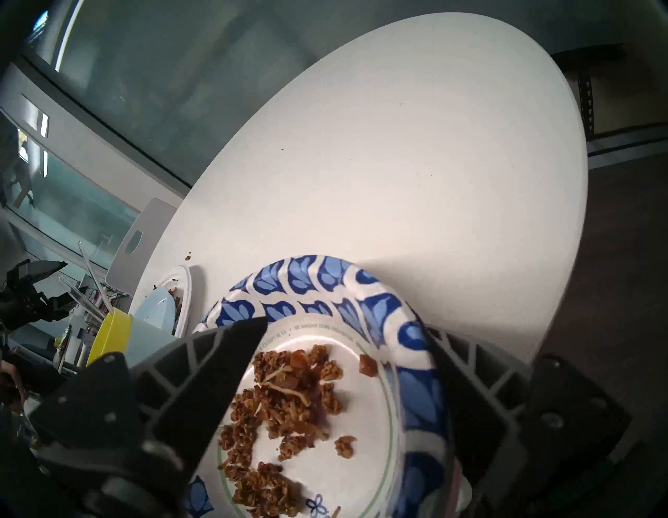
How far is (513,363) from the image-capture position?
0.221ft

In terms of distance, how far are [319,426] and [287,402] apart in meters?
0.024

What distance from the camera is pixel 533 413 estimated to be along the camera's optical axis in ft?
0.162

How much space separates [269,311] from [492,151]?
0.187m

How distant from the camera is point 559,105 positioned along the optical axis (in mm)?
138

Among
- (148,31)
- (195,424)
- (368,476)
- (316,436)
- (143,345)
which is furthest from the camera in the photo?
(148,31)

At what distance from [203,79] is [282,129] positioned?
608 mm

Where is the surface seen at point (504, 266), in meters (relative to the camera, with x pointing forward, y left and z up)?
(0.122, -0.089, -0.007)

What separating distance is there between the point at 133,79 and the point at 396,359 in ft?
4.145

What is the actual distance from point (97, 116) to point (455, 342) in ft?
5.095

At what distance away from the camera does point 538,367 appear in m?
0.061

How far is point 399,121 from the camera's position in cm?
24.5

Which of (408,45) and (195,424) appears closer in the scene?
(195,424)

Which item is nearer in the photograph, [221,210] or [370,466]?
[370,466]

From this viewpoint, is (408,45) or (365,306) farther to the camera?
(408,45)

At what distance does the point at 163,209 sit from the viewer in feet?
3.646

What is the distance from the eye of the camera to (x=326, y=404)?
0.134m

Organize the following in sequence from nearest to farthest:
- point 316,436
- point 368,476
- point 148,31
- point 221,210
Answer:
1. point 368,476
2. point 316,436
3. point 221,210
4. point 148,31

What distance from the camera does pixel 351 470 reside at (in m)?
0.111

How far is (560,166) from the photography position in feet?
0.404

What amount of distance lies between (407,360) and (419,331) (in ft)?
0.037

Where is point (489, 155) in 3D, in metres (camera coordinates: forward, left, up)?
(0.158, -0.107, 0.065)

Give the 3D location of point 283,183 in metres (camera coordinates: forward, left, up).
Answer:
(0.339, 0.063, 0.094)
